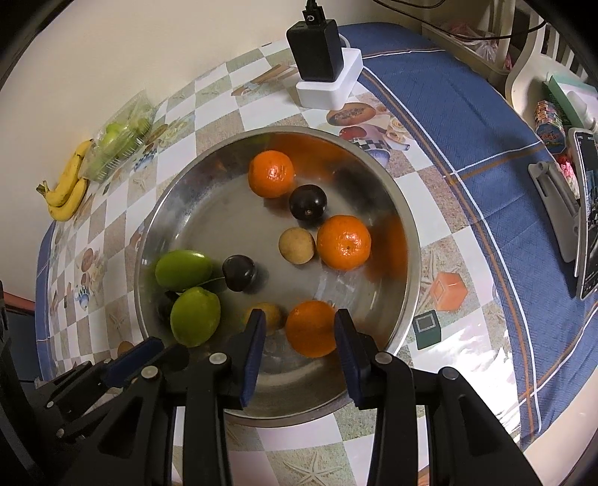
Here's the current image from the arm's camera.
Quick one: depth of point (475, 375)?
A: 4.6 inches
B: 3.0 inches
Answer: A: 4.6 inches
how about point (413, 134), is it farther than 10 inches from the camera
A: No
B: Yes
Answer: A: No
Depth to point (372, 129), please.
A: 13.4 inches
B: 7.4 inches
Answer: B: 7.4 inches
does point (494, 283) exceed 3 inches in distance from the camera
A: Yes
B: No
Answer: A: Yes
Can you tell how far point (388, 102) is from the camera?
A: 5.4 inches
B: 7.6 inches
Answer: B: 7.6 inches
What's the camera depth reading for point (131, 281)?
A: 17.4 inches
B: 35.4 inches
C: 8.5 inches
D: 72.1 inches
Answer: C: 8.5 inches
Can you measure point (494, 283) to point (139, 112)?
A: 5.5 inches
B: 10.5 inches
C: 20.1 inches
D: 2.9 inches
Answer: C: 20.1 inches
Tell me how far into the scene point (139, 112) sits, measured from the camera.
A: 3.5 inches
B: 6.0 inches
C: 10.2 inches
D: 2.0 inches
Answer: C: 10.2 inches
